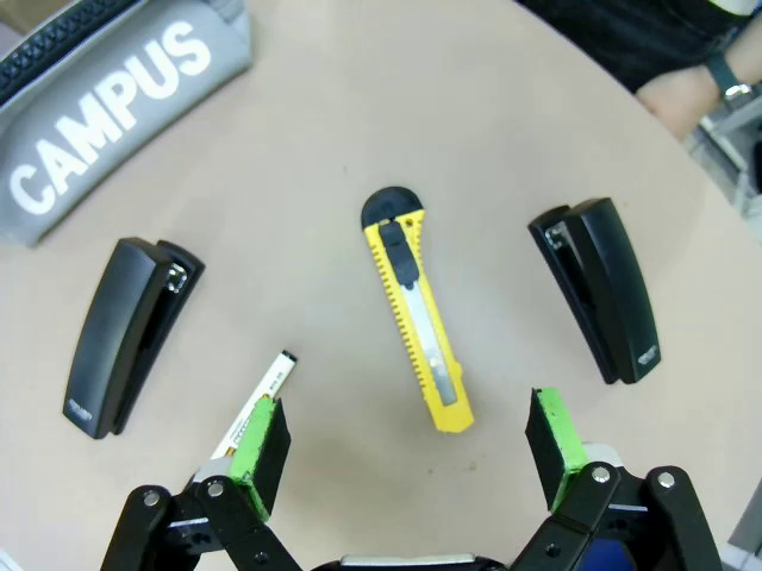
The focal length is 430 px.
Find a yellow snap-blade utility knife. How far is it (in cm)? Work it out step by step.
Pixel: (417, 314)
Edges: (385, 188), (444, 432)
Apparent span = sqrt((444 - 385)^2 + (432 - 188)^2) = 251 px
Real span ≈ 14.5 cm
Distance = focal length * real span / apparent span = 430 * 14.5 / 251 = 24.8 cm
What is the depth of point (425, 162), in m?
0.259
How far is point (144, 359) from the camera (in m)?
0.222
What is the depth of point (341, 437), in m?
0.238
